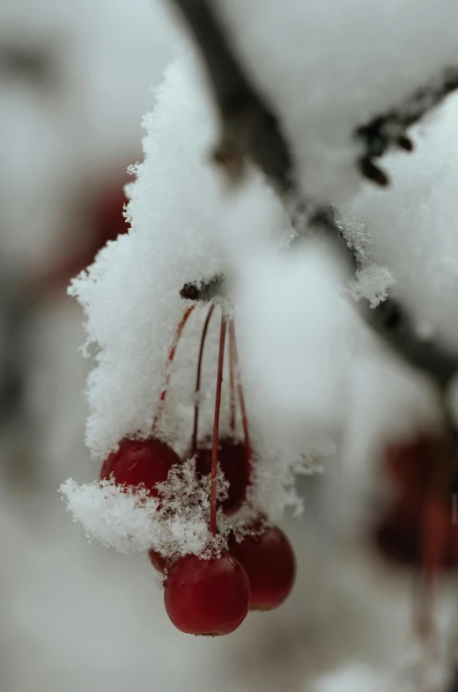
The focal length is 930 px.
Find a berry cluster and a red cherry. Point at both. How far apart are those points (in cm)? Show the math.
Berry cluster: at (246, 545), depth ≈ 13.1 cm
Red cherry: at (266, 566), depth ≈ 13.1 cm
Difference in the image plane ≈ 0.4 cm
Depth difference = 13.1 - 13.1 = 0.0 cm
Total distance = sqrt(difference in the image plane^2 + depth difference^2) = sqrt(0.4^2 + 0.0^2) = 0.4 cm
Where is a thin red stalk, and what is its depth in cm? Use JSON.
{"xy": [217, 430], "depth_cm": 12.3}
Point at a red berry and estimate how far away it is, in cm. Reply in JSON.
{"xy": [207, 594], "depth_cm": 11.5}
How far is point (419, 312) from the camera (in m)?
0.125
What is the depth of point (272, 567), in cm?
13.1
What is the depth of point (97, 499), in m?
0.120
